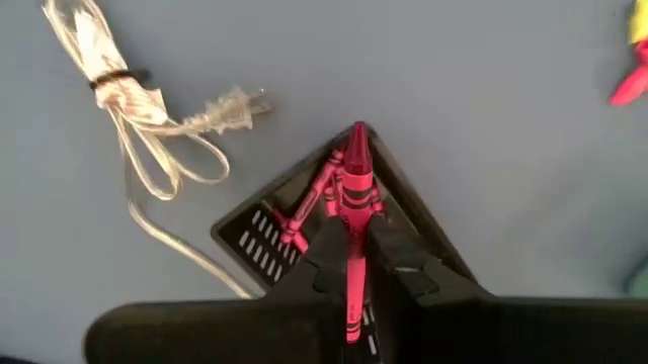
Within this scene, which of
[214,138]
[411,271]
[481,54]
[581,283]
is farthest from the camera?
[581,283]

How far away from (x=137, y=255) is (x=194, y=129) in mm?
133

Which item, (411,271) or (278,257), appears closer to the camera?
(411,271)

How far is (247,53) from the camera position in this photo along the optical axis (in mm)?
207

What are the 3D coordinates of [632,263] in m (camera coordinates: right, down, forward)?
(0.245, 0.065, 0.259)

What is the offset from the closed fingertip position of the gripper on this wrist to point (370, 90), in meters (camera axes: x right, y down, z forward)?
(0.020, -0.078, 0.105)

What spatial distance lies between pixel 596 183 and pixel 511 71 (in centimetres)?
10.8

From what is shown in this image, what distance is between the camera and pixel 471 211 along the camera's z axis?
24.5 centimetres

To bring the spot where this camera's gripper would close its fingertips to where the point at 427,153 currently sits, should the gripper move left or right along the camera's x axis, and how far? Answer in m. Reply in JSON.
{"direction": "right", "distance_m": 0.062}

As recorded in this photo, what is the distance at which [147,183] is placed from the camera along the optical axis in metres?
0.21

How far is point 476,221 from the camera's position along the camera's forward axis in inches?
9.75

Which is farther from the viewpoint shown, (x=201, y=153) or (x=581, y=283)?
(x=581, y=283)

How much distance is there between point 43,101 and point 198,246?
0.14 m

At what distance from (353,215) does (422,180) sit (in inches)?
5.96

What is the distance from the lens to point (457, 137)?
225mm

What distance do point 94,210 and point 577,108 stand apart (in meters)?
0.35

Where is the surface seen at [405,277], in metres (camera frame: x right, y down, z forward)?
(0.017, 0.019, 0.067)

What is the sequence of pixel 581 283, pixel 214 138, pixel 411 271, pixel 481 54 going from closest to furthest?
pixel 411 271
pixel 481 54
pixel 214 138
pixel 581 283

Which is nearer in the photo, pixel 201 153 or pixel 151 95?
pixel 151 95

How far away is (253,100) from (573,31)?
20.2cm

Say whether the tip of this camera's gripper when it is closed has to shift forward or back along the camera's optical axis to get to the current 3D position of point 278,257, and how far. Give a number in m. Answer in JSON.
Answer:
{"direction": "forward", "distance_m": 0.123}

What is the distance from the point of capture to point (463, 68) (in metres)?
0.21

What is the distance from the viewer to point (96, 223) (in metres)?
0.25

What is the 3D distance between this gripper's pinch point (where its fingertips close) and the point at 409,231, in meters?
0.15

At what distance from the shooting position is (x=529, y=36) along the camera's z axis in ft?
0.66

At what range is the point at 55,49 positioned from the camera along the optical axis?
20.9 cm

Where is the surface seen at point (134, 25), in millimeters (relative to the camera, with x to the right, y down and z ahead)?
(-117, -97, 203)
